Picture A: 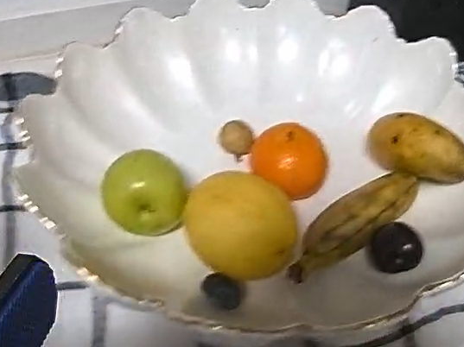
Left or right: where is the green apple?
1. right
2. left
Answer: 2.
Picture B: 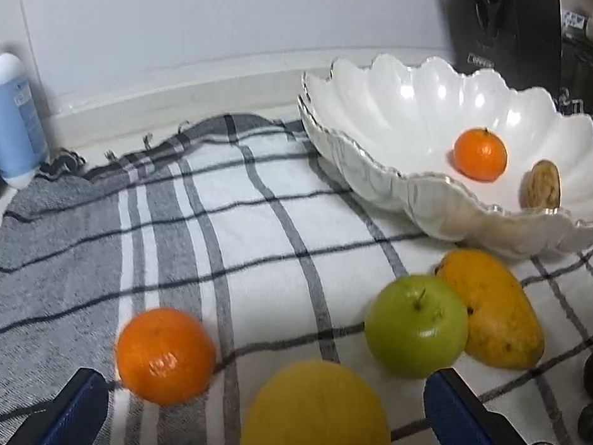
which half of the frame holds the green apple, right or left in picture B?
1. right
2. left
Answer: 1.
